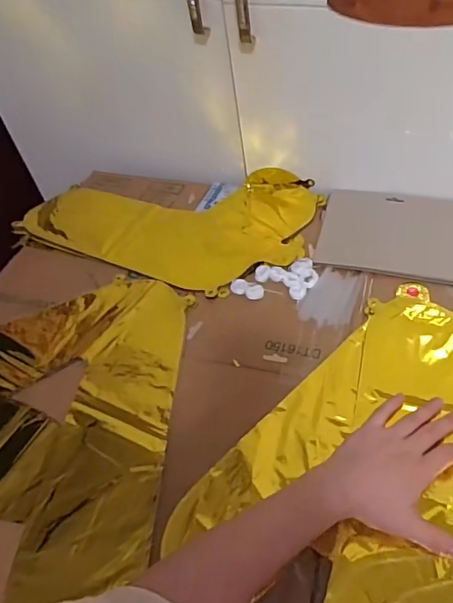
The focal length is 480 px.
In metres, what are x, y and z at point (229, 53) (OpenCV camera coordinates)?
(0.009, -0.335, 0.625)

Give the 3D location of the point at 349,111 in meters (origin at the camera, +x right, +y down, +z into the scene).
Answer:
(0.176, -0.271, 0.636)

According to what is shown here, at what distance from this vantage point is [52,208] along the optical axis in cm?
82.2

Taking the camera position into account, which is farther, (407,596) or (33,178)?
(33,178)

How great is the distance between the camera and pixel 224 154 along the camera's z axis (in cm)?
77.1

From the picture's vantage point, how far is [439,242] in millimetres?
608

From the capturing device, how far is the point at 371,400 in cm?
48.5

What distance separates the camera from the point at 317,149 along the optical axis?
0.68m

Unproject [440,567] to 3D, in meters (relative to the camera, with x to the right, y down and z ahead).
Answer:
(0.179, 0.217, 0.381)

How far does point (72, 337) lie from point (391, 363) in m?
0.37

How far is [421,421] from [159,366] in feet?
0.93

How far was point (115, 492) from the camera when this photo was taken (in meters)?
0.48

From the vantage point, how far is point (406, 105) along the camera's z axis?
61.9 centimetres

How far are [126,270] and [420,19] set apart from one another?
47.8cm

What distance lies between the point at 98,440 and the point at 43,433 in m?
0.06

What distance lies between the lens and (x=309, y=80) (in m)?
0.61

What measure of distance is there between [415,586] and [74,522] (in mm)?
297

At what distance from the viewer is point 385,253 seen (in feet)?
2.02

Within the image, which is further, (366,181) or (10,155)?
(10,155)

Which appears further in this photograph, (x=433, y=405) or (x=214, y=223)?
(x=214, y=223)

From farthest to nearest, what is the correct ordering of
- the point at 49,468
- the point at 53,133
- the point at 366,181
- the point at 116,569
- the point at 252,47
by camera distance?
the point at 53,133, the point at 366,181, the point at 252,47, the point at 49,468, the point at 116,569

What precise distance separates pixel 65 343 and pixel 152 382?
122 millimetres

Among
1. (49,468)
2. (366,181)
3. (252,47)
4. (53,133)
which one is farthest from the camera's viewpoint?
(53,133)
